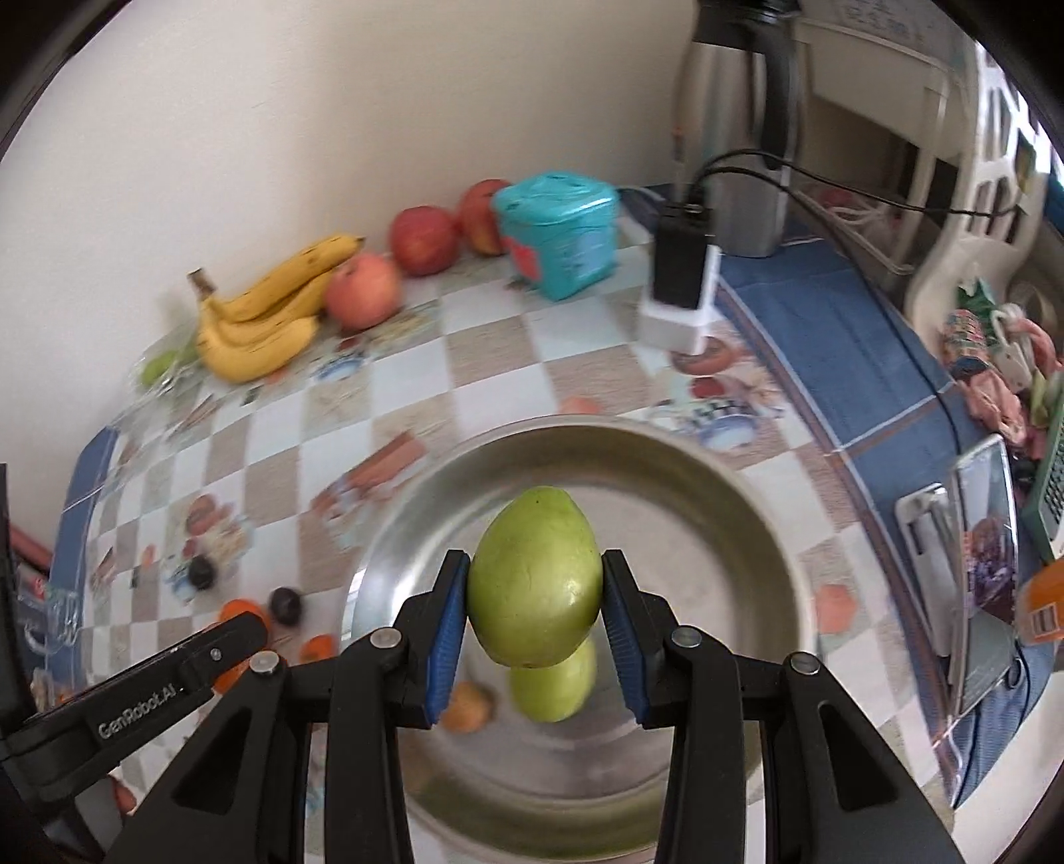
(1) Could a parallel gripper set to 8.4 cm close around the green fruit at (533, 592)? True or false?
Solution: true
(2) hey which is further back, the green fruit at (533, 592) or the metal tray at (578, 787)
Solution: the metal tray
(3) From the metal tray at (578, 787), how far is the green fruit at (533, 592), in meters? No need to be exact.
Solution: 0.14 m
